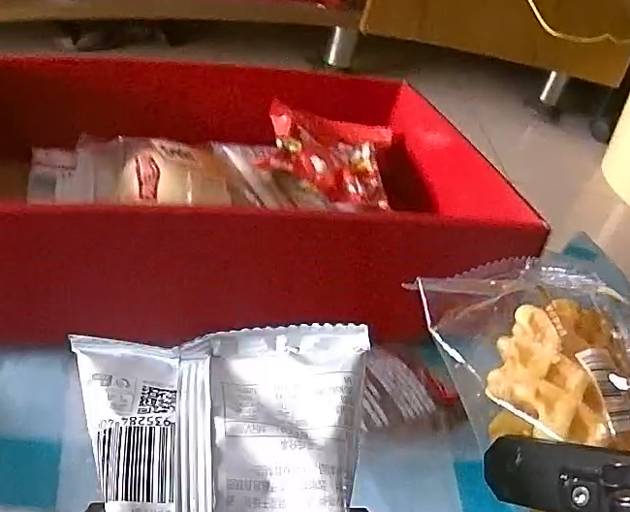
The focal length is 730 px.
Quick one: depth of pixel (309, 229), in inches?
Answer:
11.6 inches
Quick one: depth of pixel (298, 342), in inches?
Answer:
6.4 inches
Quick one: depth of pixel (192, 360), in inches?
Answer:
6.0 inches
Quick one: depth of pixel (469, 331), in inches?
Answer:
8.5 inches
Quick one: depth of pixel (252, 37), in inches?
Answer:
45.0 inches
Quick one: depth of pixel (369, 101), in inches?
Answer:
18.6 inches
